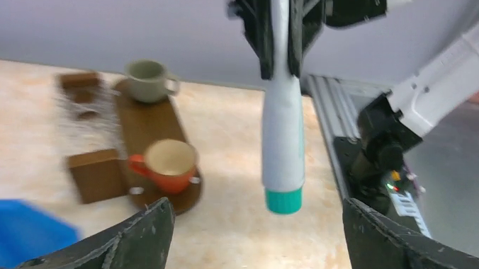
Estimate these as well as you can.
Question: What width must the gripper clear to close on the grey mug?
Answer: approximately 3.0 in

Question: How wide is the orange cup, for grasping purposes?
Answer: approximately 2.6 in

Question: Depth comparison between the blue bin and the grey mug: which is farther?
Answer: the grey mug

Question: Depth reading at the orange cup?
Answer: approximately 14.7 in

